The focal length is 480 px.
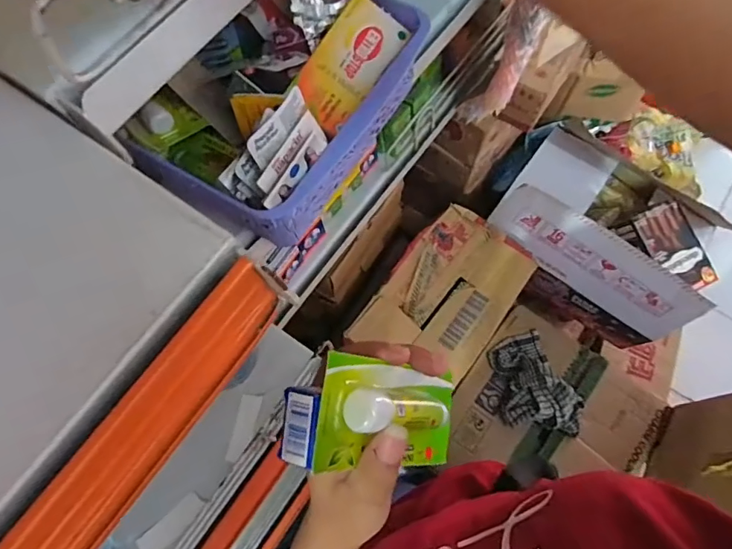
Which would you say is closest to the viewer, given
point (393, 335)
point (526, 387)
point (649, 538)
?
point (649, 538)

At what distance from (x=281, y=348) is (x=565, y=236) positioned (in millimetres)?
642

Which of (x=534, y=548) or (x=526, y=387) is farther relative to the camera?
(x=526, y=387)

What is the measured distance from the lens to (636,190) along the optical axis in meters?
1.02

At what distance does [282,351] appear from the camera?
0.46 meters

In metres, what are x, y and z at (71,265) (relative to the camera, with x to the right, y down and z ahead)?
(-0.154, -0.005, 0.251)

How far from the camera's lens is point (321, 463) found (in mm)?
200

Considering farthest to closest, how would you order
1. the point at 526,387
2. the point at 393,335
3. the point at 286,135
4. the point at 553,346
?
the point at 553,346 → the point at 526,387 → the point at 393,335 → the point at 286,135

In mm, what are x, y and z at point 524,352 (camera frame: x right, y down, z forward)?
(342, 169, 1032)

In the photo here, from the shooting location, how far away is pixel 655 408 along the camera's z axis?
3.304 feet

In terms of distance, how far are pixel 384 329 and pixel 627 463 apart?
0.59 m

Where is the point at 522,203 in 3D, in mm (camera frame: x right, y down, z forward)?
(294, -133, 899)

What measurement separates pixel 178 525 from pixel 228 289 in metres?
0.34

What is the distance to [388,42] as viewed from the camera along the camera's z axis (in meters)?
0.38

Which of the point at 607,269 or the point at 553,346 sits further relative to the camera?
the point at 553,346

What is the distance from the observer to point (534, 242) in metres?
0.94

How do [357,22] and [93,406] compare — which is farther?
[357,22]

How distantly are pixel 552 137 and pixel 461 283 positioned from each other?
409mm

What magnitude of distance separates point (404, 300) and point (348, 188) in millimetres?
317

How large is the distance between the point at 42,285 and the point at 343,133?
217 mm

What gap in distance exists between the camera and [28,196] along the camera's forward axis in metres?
0.24

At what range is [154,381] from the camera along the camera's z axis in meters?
0.17

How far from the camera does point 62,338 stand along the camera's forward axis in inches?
9.44
